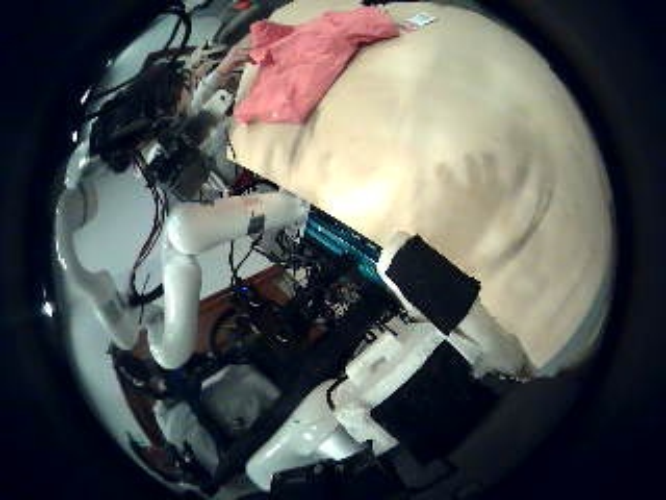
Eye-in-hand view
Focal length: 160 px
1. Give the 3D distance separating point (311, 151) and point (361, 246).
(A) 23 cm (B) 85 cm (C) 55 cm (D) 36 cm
(A) 23 cm
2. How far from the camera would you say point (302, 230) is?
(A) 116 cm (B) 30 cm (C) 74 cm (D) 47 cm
(D) 47 cm
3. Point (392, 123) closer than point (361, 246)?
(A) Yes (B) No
(A) Yes
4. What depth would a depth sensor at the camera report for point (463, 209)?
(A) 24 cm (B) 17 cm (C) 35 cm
(B) 17 cm
